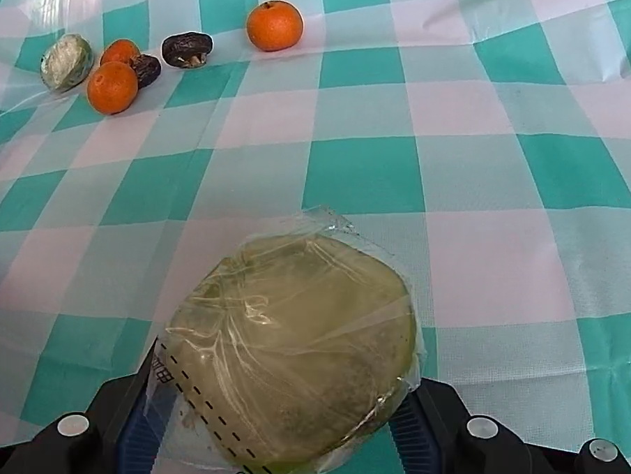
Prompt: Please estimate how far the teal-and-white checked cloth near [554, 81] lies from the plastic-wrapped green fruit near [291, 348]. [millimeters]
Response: 264 mm

